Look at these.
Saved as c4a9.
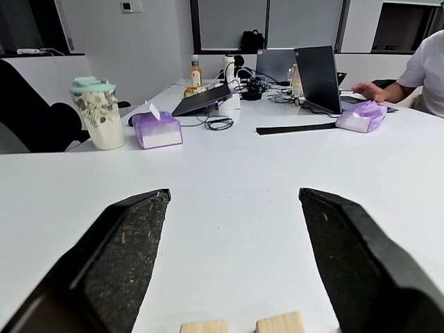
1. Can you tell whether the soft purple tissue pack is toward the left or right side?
right
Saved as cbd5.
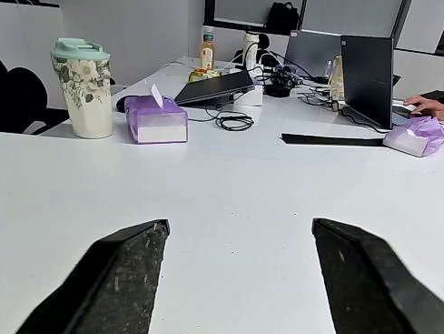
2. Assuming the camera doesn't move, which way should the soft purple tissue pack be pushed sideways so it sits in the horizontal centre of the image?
right
